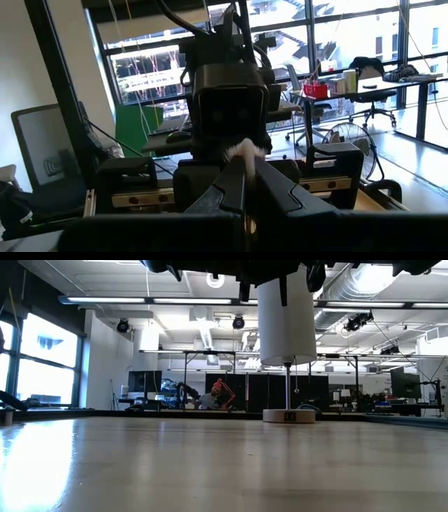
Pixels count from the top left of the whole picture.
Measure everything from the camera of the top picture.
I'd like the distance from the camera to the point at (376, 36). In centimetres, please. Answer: Looks like 344.8cm.
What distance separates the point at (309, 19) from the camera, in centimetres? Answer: It's 335.2cm away.
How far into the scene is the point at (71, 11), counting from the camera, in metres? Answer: Maybe 2.864m.
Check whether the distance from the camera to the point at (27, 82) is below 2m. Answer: No
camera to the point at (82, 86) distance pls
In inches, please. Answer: Around 119.8in.
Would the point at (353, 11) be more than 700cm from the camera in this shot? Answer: No
